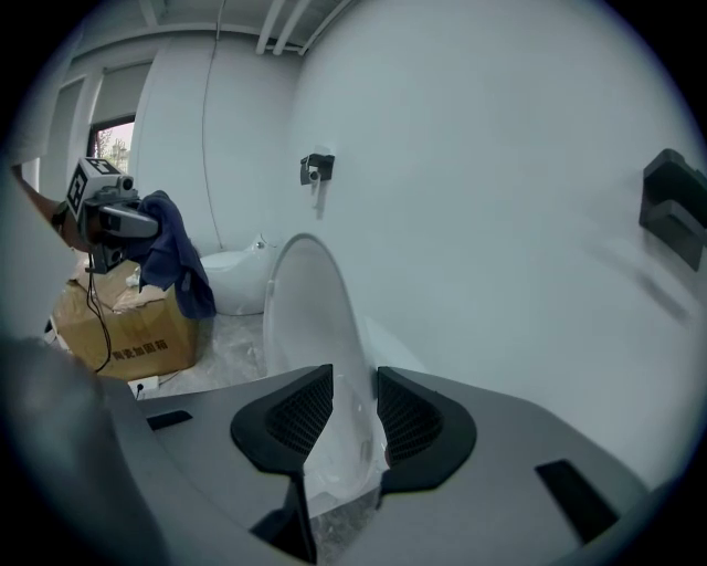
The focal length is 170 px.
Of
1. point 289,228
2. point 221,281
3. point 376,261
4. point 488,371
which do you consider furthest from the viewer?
point 289,228

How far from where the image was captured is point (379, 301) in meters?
0.558

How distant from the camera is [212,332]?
935mm

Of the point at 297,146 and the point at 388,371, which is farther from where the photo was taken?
the point at 297,146

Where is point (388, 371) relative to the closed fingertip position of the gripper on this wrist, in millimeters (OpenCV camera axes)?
(28, 1, -10)

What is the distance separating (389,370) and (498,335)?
33.2cm

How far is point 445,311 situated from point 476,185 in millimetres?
292

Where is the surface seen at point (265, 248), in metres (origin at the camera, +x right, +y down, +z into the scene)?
(-0.624, -0.259, 1.064)

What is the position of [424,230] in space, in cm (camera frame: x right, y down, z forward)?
(17.5, -13.8, 39.1)

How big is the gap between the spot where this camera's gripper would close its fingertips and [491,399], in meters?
0.086

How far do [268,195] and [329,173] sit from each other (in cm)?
107.9

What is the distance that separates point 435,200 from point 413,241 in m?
0.117

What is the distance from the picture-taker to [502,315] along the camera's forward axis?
26.9 centimetres

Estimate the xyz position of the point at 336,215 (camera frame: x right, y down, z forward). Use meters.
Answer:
(-0.083, -0.309, 0.697)

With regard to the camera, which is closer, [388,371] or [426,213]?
[388,371]

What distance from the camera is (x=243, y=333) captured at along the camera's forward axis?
40.02 inches

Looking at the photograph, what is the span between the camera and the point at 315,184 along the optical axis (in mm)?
705

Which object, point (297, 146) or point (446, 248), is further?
point (297, 146)

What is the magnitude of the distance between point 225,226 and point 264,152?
78.8cm

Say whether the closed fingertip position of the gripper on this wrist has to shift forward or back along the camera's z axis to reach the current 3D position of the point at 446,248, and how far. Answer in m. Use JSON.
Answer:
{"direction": "forward", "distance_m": 0.246}

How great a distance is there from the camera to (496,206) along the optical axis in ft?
0.820

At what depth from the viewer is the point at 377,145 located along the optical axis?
45.4cm

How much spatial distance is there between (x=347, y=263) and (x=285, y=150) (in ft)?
4.515

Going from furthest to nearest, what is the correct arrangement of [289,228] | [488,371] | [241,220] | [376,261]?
[241,220] > [289,228] > [376,261] > [488,371]

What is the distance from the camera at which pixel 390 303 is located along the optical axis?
519mm

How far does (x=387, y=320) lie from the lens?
540mm

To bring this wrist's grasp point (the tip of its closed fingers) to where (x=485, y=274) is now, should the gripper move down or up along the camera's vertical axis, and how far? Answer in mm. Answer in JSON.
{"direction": "up", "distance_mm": 75}
